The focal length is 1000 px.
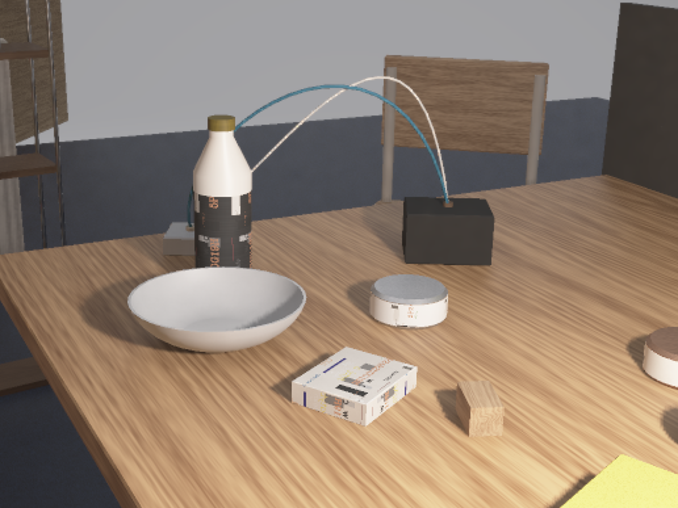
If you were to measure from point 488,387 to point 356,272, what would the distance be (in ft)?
1.25

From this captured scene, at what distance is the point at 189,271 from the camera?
3.620ft

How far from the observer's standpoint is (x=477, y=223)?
124.7cm

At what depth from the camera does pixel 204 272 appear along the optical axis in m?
1.11

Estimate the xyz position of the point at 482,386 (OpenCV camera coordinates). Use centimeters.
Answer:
(12.7, 11.7, 88.4)

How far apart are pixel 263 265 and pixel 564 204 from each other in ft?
1.78

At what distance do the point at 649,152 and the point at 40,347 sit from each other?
1052mm

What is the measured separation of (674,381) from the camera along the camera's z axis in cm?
94.2

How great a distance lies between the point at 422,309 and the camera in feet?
3.47

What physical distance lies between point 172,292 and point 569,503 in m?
0.54

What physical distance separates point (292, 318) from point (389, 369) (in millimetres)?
123

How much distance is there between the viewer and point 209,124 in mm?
1096

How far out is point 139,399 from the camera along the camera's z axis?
2.971ft

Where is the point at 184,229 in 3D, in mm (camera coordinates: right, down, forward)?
(-200, -32, 1301)

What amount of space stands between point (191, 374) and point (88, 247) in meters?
0.41

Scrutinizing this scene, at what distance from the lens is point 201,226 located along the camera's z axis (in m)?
1.12

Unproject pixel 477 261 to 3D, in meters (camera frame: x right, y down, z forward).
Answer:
(0.175, 0.010, 1.264)

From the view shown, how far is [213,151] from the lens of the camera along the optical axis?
1.10 metres
